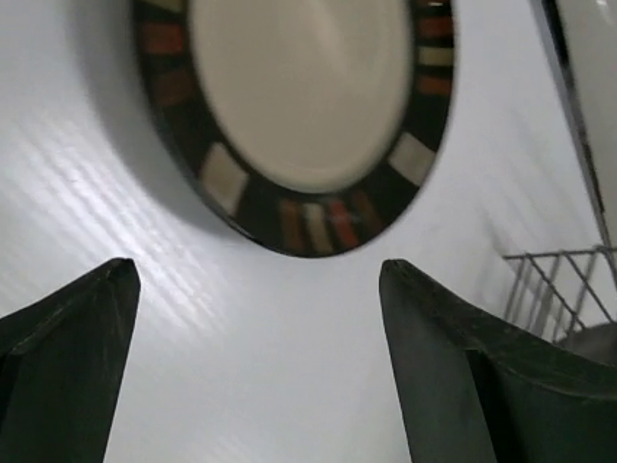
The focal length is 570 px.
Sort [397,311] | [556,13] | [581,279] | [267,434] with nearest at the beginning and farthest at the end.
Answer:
[397,311] < [267,434] < [556,13] < [581,279]

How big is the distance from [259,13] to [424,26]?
0.124m

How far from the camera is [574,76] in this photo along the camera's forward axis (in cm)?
56.1

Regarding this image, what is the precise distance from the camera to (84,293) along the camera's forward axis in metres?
0.113

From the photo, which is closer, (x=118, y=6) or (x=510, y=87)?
(x=118, y=6)

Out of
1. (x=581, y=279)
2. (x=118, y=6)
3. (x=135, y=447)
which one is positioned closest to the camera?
(x=118, y=6)

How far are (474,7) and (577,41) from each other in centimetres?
17.6

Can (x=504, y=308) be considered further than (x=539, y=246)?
No

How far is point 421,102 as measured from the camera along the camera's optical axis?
0.346 meters

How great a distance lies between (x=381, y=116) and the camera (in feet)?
1.084

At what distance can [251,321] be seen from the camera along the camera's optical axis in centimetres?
29.2

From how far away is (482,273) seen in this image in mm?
462

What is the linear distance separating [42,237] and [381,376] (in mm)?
240

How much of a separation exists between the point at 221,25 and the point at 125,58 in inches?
1.84

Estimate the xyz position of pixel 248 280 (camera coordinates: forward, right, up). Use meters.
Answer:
(0.287, -0.030, -0.025)

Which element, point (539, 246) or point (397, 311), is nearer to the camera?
point (397, 311)

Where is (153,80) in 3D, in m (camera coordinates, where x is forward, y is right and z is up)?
(0.212, -0.059, 0.058)

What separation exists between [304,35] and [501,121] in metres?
0.235

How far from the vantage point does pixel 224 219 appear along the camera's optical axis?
0.808 ft

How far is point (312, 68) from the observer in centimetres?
29.1

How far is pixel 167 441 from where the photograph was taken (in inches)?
10.32

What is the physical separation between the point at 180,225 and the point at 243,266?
1.70 inches

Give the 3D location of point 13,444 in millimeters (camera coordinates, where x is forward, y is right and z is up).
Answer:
(80, -42, -31)
